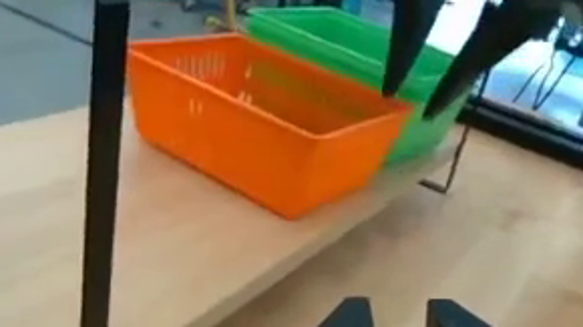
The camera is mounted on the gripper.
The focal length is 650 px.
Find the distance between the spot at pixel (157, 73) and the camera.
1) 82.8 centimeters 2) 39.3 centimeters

2

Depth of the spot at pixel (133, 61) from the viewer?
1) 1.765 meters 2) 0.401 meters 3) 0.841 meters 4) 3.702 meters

2

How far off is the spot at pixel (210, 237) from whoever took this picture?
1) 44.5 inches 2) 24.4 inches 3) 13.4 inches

3

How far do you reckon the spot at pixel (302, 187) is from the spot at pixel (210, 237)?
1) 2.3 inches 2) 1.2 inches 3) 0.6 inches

1

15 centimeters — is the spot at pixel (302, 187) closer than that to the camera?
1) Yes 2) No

2

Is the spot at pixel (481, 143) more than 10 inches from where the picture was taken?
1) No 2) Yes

2

